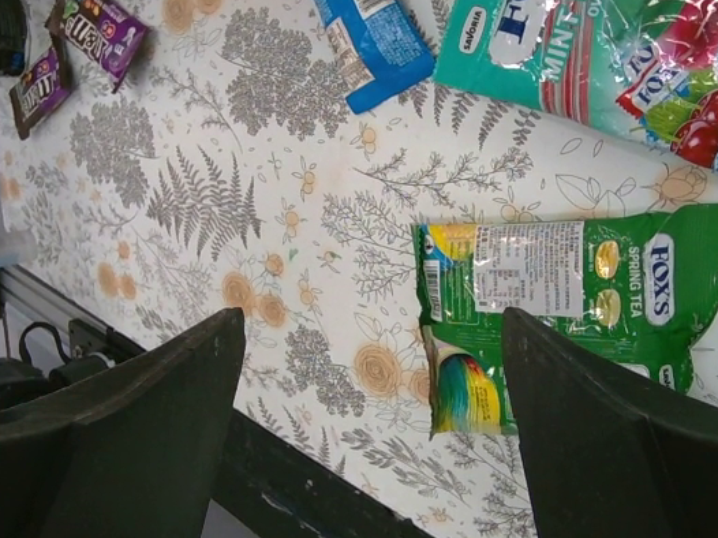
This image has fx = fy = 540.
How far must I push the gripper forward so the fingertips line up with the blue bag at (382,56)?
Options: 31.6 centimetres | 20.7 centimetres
20.7 centimetres
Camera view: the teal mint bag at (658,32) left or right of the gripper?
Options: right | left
right
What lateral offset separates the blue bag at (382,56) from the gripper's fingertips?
right by 0.5 centimetres
